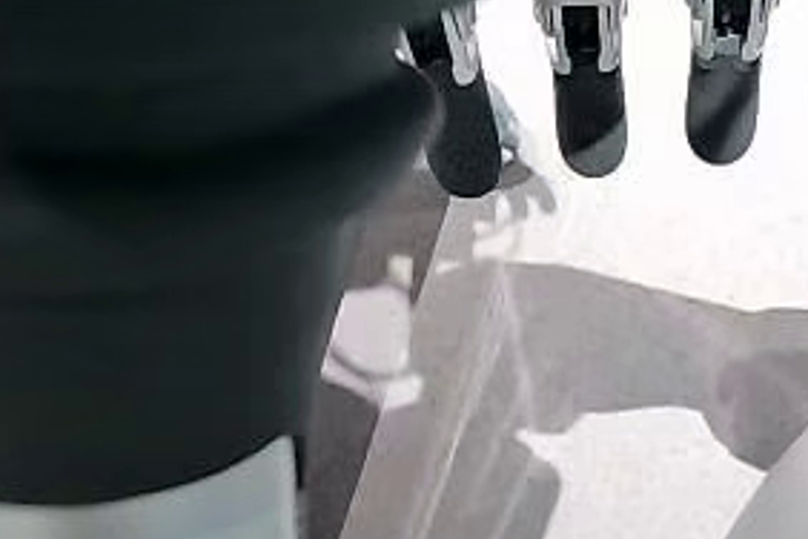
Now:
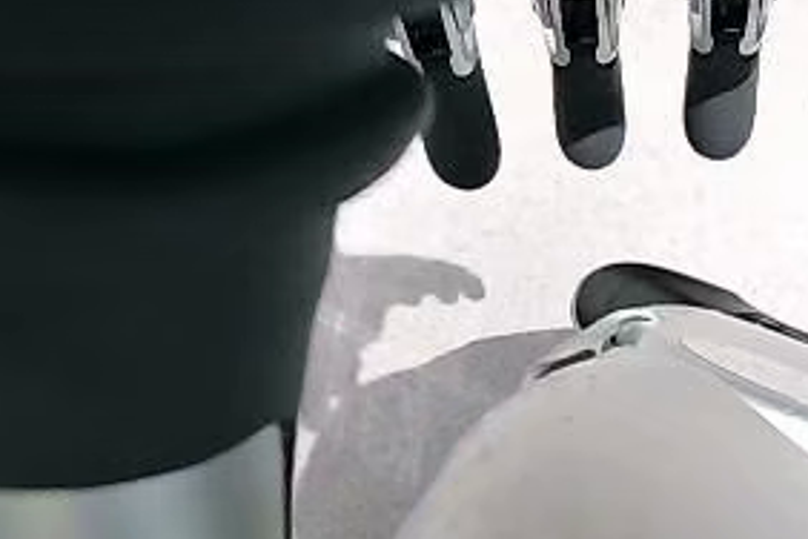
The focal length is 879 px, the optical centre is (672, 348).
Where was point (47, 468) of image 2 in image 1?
on the gripper
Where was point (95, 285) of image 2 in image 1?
on the gripper
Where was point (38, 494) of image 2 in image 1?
on the gripper
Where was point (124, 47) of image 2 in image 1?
on the gripper
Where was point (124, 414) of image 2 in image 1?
on the gripper
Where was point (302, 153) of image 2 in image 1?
on the gripper
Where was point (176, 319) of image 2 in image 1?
on the gripper
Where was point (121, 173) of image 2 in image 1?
on the gripper
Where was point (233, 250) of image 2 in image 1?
on the gripper
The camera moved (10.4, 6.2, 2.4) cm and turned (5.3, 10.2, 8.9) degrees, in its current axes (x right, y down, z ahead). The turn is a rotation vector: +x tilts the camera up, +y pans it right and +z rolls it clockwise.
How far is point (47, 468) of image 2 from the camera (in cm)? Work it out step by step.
Same point in image 1: it moves with the camera, so can't triangulate
Depth by eye ≈ 5.9 cm
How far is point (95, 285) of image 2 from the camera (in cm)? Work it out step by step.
Same point in image 1: it moves with the camera, so can't triangulate
Depth by eye ≈ 5.3 cm
